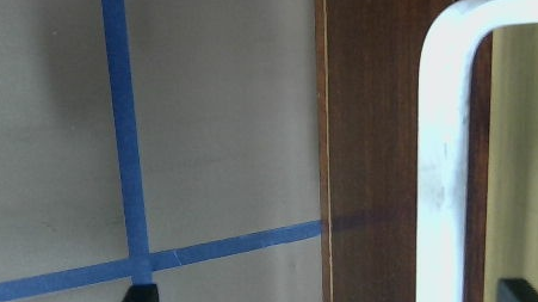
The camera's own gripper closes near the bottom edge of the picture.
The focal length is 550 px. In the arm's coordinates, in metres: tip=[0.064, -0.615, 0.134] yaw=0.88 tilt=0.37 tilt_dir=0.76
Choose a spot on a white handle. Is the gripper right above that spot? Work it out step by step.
White handle: at (459, 28)
Spot straight below the gripper: (212, 170)
Offset right in the image ≈ 0.028 m
Offset up in the image ≈ 0.076 m
Image right, in the arm's axes = (cos(yaw), sin(yaw)) = (cos(0.88), sin(0.88)) = (0.637, 0.771)
Image up, in the arm's axes = (-sin(yaw), cos(yaw)) = (-0.771, 0.637)
Move = offset right · image right + offset up · image up = 0.028 · (0.637, 0.771) + 0.076 · (-0.771, 0.637) = (-0.041, 0.070) m
Target = tip + move = (0.064, -0.615) + (-0.041, 0.070) = (0.023, -0.545) m
Length of the move = √((-0.041)² + 0.070²) = 0.081 m
Lined up (within 0.02 m)? 0.081 ≥ 0.02, so no
